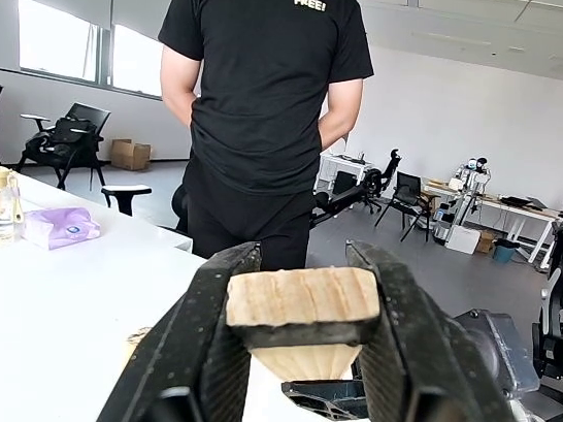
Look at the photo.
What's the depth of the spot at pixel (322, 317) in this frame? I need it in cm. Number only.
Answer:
6.1
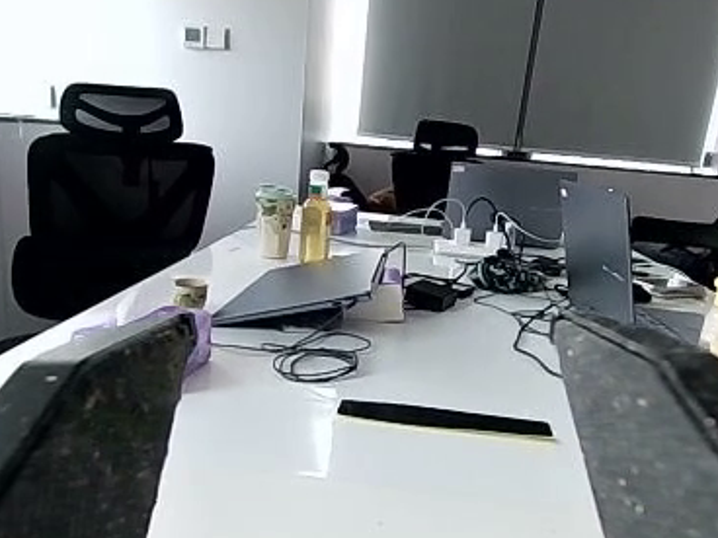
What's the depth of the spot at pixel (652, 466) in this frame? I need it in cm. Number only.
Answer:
6.8
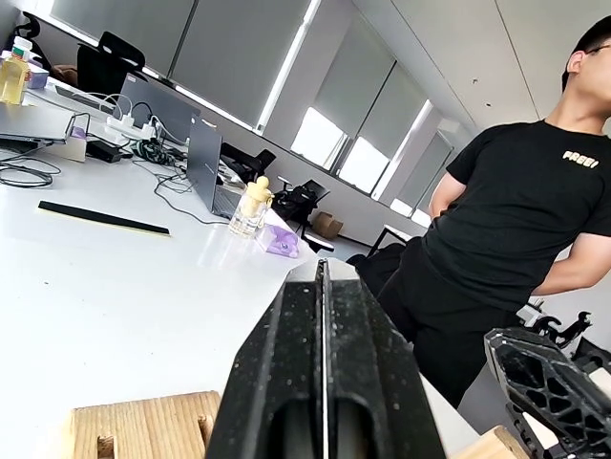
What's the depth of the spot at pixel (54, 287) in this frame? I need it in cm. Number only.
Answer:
37.0
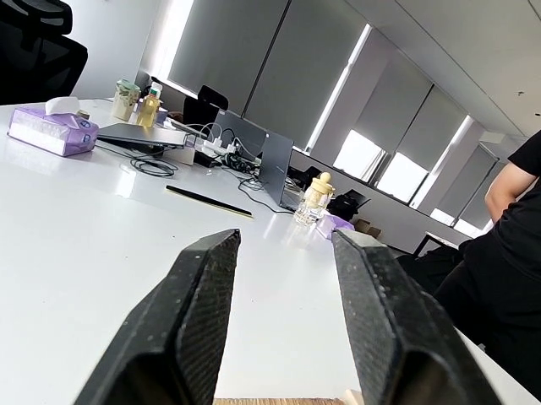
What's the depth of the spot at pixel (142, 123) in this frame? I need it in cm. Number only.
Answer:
104.4
